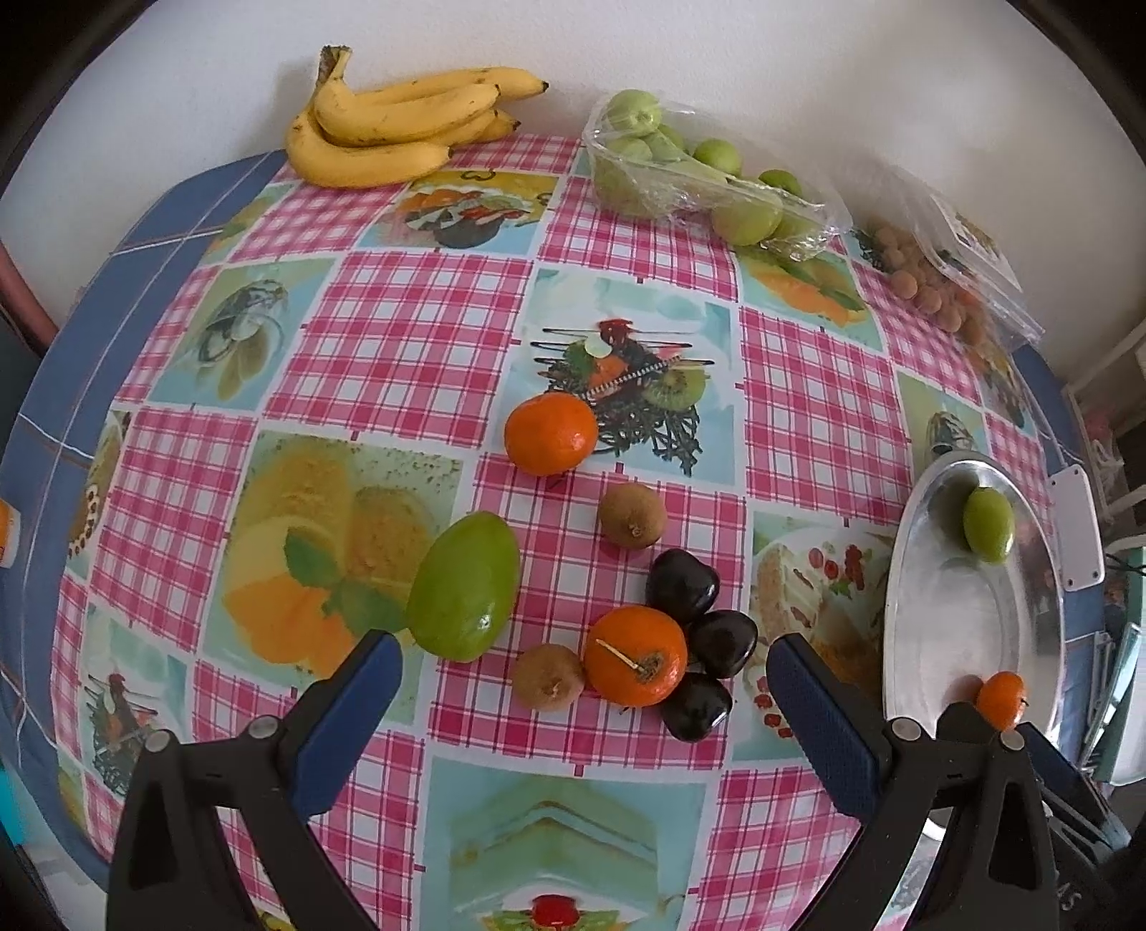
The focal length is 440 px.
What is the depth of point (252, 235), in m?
0.225
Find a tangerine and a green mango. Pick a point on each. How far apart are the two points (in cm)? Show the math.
Tangerine: pixel (551, 431), depth ≈ 16.3 cm
Green mango: pixel (463, 593), depth ≈ 14.0 cm
Offset across the image ≈ 6.3 cm
Depth offset = 16.3 - 14.0 = 2.3 cm
Total distance = √(offset across the image² + depth offset²) = √(6.3² + 2.3²) = 6.7 cm
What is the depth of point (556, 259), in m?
0.229
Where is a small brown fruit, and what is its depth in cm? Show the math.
Location: (630, 512)
Edge pixels: (598, 515), (667, 515)
Size in pixels = 667 - 598 = 69 px
Real size ≈ 2.6 cm
Depth = focal length · real size / size in pixels = 440 · 2.6 / 69 = 16.6 cm
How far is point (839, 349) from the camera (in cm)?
23.7
